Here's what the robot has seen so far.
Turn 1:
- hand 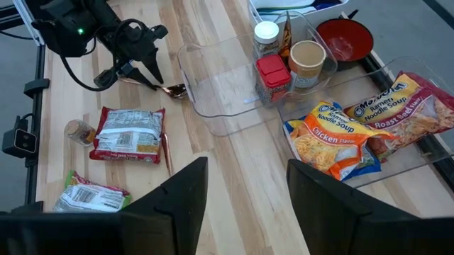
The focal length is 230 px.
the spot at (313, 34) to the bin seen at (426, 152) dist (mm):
293
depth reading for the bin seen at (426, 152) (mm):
407
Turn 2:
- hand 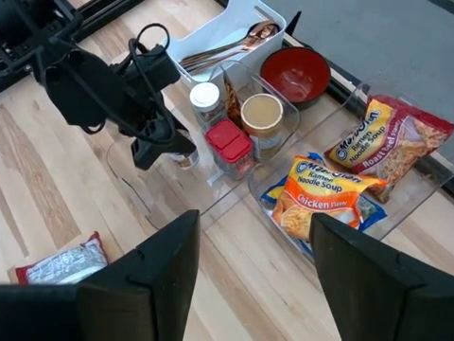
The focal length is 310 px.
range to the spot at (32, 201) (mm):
555
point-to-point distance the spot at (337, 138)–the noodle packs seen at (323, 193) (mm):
168
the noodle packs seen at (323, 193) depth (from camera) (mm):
389
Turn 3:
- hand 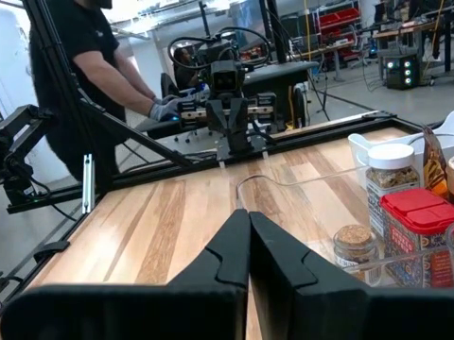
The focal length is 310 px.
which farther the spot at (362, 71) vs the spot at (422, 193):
spot at (362, 71)
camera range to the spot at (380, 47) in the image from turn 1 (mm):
1588
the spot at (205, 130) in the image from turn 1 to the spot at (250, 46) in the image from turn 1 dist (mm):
239
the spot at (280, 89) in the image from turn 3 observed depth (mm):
1211
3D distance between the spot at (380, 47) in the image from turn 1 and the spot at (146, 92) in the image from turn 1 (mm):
1707
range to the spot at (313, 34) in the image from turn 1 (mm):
429
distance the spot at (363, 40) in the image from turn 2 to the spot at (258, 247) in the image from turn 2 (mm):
1626
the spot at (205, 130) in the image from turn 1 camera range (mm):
475
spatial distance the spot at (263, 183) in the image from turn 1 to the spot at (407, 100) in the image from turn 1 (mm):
271
